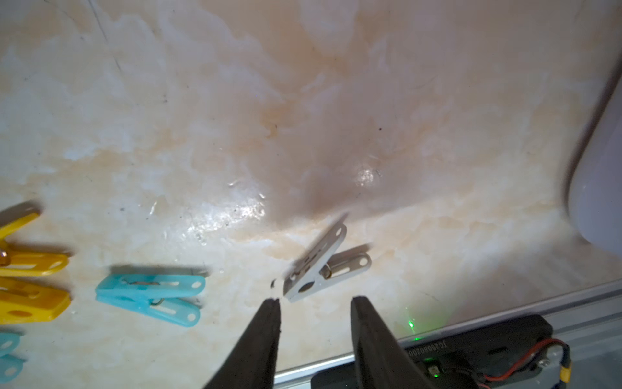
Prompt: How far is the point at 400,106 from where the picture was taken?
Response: 10.8 centimetres

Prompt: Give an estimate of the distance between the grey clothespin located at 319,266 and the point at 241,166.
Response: 6.9 centimetres

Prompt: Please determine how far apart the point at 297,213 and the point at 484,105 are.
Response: 11.2 centimetres

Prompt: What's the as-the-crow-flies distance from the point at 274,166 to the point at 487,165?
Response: 12.2 centimetres

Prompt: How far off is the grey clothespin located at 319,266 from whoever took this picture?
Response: 12.7 centimetres

